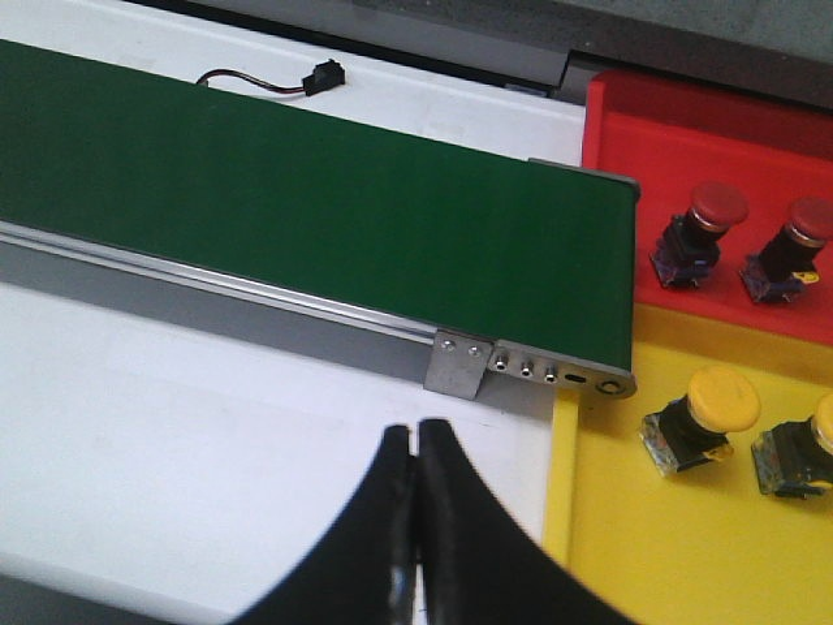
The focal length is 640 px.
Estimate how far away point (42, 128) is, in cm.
41.1
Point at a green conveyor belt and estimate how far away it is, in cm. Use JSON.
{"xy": [452, 237], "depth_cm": 39.4}
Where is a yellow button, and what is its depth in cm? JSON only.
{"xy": [724, 402], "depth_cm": 33.5}
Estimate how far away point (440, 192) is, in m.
0.414
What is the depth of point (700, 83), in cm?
55.5
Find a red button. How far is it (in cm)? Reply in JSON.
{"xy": [811, 214], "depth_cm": 41.8}
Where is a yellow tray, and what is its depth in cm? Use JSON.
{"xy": [693, 547], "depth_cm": 36.4}
